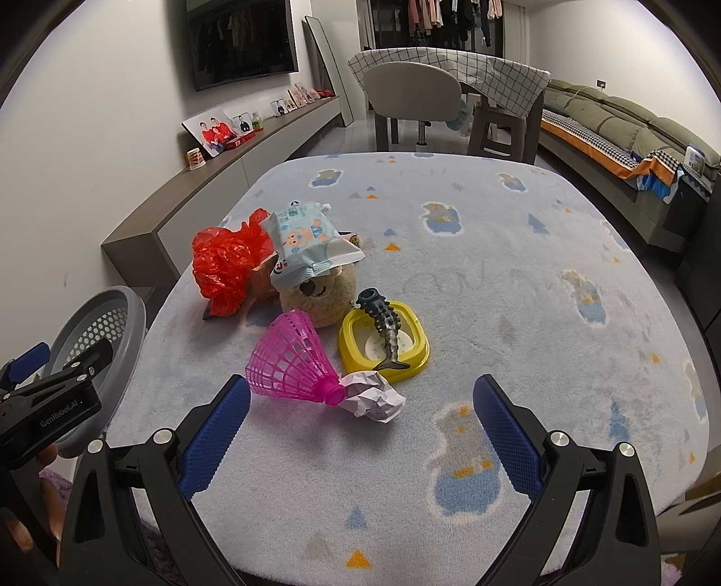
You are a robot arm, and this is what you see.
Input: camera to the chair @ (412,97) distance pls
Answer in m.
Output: 0.739 m
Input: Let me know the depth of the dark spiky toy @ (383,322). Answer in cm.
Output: 20.8 cm
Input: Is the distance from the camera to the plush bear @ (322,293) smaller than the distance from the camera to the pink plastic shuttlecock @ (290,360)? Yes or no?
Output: no
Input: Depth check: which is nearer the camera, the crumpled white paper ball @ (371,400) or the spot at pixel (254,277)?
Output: the crumpled white paper ball @ (371,400)
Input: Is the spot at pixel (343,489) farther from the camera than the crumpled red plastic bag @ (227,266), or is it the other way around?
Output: the crumpled red plastic bag @ (227,266)
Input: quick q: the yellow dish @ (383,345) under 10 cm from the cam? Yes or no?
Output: no
